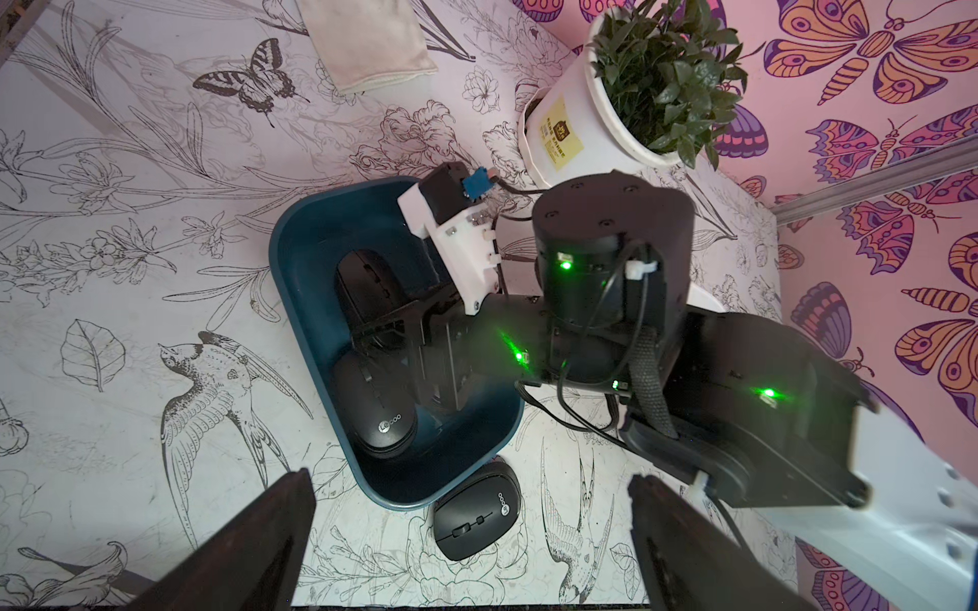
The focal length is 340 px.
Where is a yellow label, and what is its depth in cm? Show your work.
Pixel: (562, 143)
Edge pixels: (549, 111), (569, 160)
Apparent span = √((569 − 549)² + (160 − 111)²) = 53 px
Actual span ≈ 6.0 cm
Distance = focal length × actual span / apparent span = 340 × 6.0 / 53 = 38.5 cm
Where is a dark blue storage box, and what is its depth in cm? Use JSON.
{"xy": [337, 221], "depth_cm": 32.3}
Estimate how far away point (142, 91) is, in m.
0.284
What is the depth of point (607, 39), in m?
0.325
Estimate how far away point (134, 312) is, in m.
0.258
